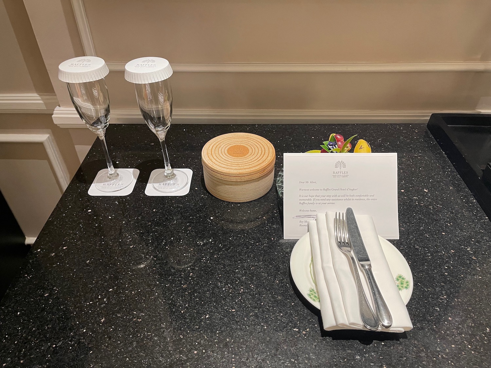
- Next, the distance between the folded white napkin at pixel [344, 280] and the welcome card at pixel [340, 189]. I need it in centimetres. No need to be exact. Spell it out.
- Sixteen centimetres
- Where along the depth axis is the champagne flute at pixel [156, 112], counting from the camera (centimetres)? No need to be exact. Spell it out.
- Seventy-six centimetres
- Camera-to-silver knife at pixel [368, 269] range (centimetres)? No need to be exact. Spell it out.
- Sixty-three centimetres
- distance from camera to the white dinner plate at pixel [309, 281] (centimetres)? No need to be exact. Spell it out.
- Sixty-five centimetres
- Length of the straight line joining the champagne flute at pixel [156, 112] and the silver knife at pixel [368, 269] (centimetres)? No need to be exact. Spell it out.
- Forty-one centimetres
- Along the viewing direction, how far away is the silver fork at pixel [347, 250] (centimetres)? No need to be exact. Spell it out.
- Sixty-five centimetres
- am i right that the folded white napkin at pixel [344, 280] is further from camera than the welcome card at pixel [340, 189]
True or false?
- False
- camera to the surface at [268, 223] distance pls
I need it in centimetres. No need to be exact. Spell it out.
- Seventy-eight centimetres
